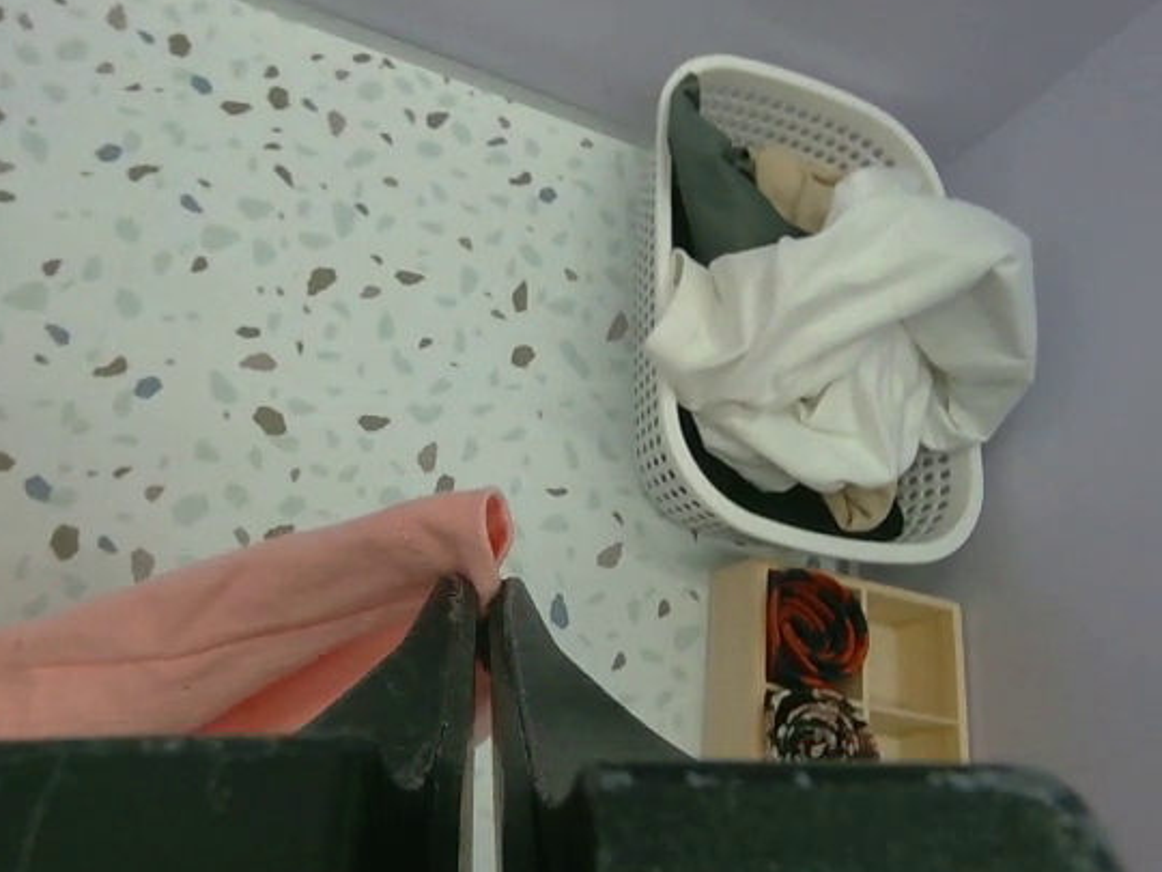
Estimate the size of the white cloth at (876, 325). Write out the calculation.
True span ≈ 20.7 cm
Endpoints: (690, 410), (1029, 257)
Apparent span = √((1029 − 690)² + (410 − 257)²) = 372 px
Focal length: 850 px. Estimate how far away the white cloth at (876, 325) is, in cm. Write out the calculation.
Depth = focal length × true span ÷ apparent span = 850 × 20.7 ÷ 372 = 47.3 cm
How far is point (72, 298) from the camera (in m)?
0.484
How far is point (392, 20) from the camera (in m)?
0.612
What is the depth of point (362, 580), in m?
0.158
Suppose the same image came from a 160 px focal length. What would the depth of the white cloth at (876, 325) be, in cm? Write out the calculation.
Depth = focal length × true span ÷ apparent span = 160 × 20.7 ÷ 372 = 8.9 cm
